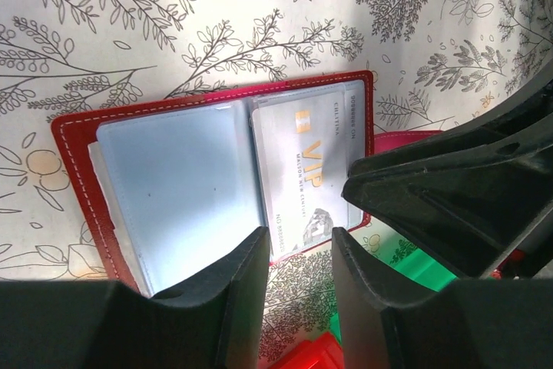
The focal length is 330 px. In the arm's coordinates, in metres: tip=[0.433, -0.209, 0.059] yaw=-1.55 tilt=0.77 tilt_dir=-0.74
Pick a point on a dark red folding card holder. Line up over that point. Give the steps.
Dark red folding card holder: pixel (75, 126)
Going straight down, the gripper lands at: (265, 204)
Gap right in the picture ≈ -0.077 m
Gap up in the picture ≈ 0.048 m
Picture right, in the arm's axes = (cos(yaw), sin(yaw)) = (cos(-1.55), sin(-1.55)) = (0.021, -1.000)
Picture up, in the arm's axes = (-sin(yaw), cos(yaw)) = (1.000, 0.021)
Move = gap right * picture right + gap up * picture up = -0.077 * (0.021, -1.000) + 0.048 * (1.000, 0.021) = (0.046, 0.078) m
Goal = tip + move = (0.433, -0.209) + (0.046, 0.078) = (0.479, -0.131) m
Distance to move = sqrt(0.046^2 + 0.078^2) = 0.091 m
Lined up before moving (within 0.02 m)? 0.091 >= 0.02, so no
